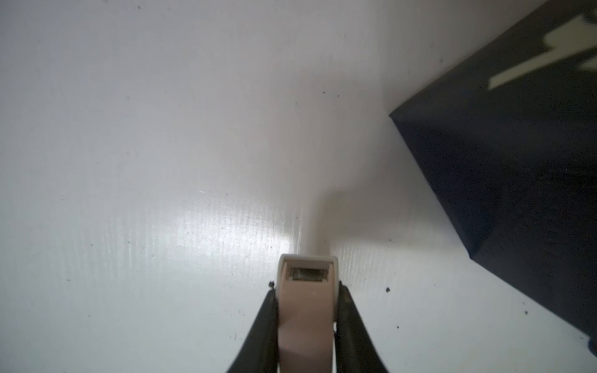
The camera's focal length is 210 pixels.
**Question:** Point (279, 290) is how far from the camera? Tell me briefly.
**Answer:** Depth: 7.4 centimeters.

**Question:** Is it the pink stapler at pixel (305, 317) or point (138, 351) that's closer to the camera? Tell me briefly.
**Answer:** The pink stapler at pixel (305, 317) is the nearer one.

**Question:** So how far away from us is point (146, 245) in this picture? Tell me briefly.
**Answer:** That's 13.7 centimeters.

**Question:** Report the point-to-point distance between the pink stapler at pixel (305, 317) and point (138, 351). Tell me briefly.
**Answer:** About 16.3 centimeters, straight-line.

